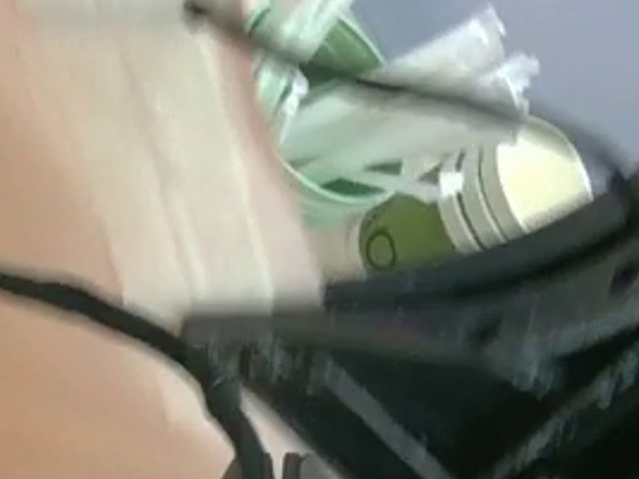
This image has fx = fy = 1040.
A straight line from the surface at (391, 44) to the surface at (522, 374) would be 26.6 inches long.
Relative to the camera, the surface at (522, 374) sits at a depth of 8.6 inches.
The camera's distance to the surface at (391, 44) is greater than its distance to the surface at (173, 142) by 25.1 inches.
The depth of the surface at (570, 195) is 25.0 inches.
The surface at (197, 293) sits 9.8 inches from the camera.
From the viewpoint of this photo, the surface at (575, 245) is 9.0 inches away.
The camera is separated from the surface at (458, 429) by 9.4 inches.
